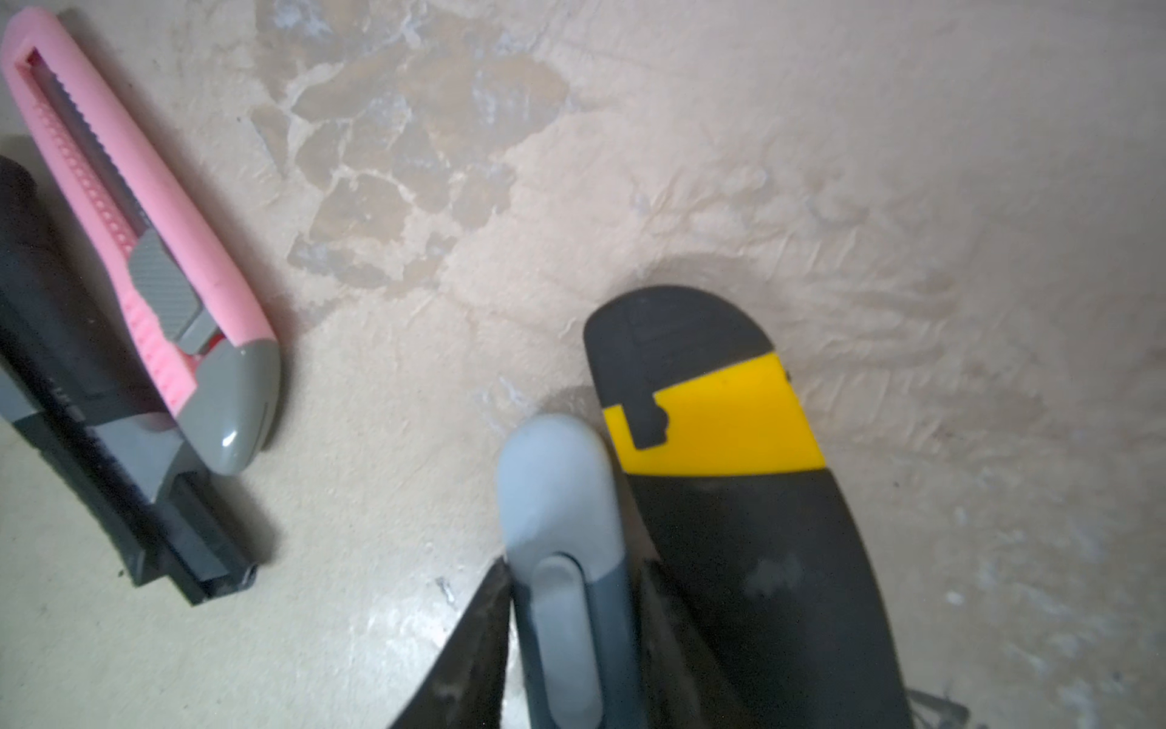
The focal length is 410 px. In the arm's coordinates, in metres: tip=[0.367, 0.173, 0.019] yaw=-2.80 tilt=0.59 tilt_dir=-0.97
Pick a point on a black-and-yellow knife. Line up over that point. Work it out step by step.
Black-and-yellow knife: pixel (735, 487)
Spot straight below the gripper: (578, 594)
Gap right in the picture ≈ 0.033 m
Gap up in the picture ≈ 0.025 m
Picture right, in the arm's axes = (cos(yaw), sin(yaw)) = (cos(-2.80), sin(-2.80)) = (-0.942, -0.335)
Picture up, in the arm's axes = (-sin(yaw), cos(yaw)) = (0.335, -0.942)
Move = gap right × picture right + gap up × picture up = 0.033 × (-0.942, -0.335) + 0.025 × (0.335, -0.942) = (-0.023, -0.035) m
New position = tip + move = (0.367, 0.173) + (-0.023, -0.035) = (0.344, 0.138) m
Length of the move = √((-0.023)² + (-0.035)²) = 0.042 m
Lined up before moving (within 0.02 m)? 0.042 ≥ 0.02, so no
